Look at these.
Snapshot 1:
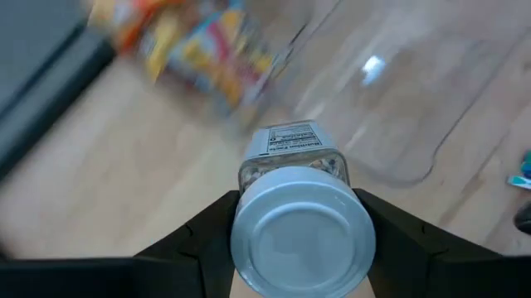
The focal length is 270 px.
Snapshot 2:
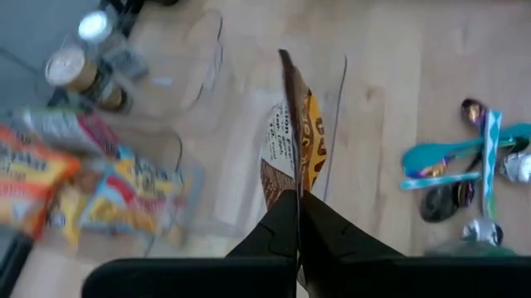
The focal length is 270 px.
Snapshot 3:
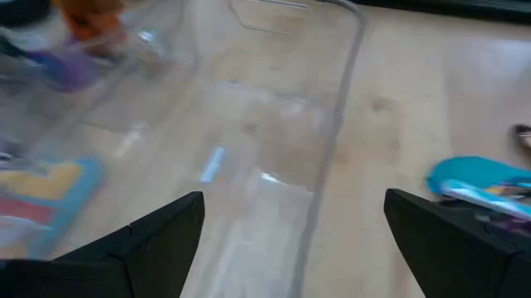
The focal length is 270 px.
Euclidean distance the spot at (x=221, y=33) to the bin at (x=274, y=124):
7 in
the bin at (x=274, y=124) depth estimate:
11 in
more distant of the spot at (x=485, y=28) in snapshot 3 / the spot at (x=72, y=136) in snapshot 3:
the spot at (x=485, y=28) in snapshot 3
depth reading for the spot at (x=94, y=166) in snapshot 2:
14 in
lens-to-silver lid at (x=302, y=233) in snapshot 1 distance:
3 in
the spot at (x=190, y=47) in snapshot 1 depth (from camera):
12 in
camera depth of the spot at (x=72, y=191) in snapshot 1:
15 in
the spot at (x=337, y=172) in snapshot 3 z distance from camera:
10 in
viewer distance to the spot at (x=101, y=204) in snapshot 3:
9 in
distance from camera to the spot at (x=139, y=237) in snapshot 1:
14 in
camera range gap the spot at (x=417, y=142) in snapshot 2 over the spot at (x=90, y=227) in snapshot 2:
2 in
